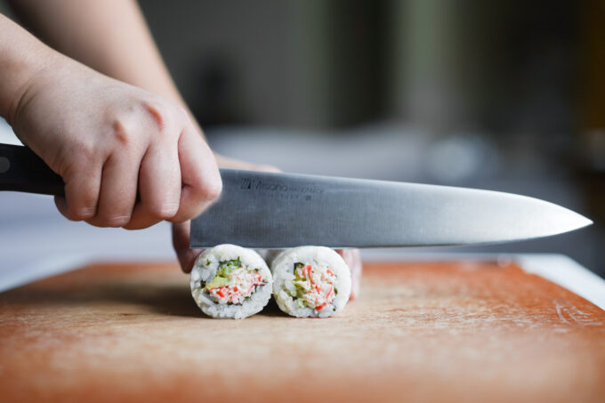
the sushi roll at pixel [230, 282] distance to camera = 447 mm
Euclidean distance the knife blade at pixel [368, 215] to the sushi roll at pixel [230, 282] = 97 mm
the knife blade at pixel [368, 215] distance from viewpoint = 496 mm
point-to-point distance the spot at pixel [460, 230]–the spot at pixel [425, 211] = 23 mm
